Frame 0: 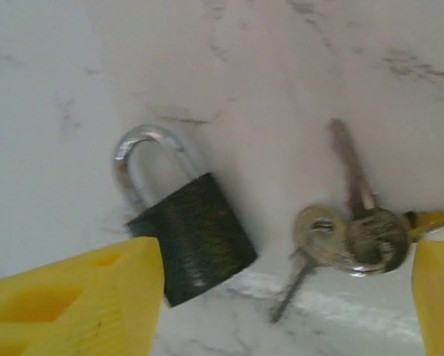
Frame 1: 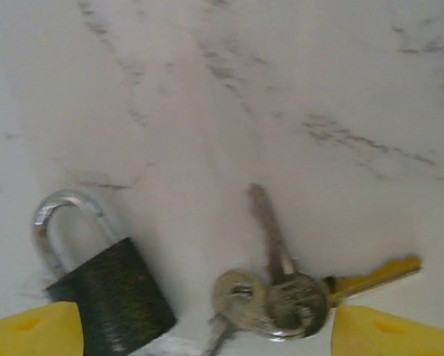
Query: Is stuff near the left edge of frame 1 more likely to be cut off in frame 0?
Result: no
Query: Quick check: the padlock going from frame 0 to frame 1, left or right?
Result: left
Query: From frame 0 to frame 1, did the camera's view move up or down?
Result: up
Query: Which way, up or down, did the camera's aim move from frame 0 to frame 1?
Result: up
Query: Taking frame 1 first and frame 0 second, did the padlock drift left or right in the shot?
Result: right
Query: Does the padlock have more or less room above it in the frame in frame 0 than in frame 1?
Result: less
